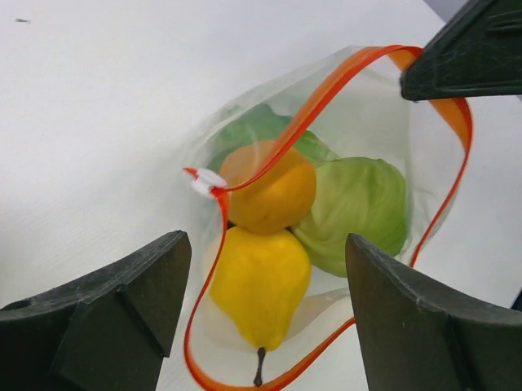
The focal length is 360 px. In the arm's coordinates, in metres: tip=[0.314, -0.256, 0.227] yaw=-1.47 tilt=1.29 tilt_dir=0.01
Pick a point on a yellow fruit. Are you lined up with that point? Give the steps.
Yellow fruit: pixel (261, 280)
Spot straight below the gripper: (228, 280)
Error right in the image ≈ 0.022 m
Error up in the image ≈ 0.000 m
Image right, in the arm's axes = (cos(yaw), sin(yaw)) = (cos(-1.47), sin(-1.47)) = (0.101, -0.995)
Image up, in the arm's axes = (-sin(yaw), cos(yaw)) = (0.995, 0.101)
Move = error right × image right + error up × image up = 0.022 × (0.101, -0.995) + 0.000 × (0.995, 0.101) = (0.002, -0.022) m
New position = tip + move = (0.314, -0.256) + (0.002, -0.022) = (0.316, -0.278) m
Length of the move = √(0.002² + (-0.022)²) = 0.022 m
Lined up (within 0.02 m)? 0.022 ≥ 0.02, so no
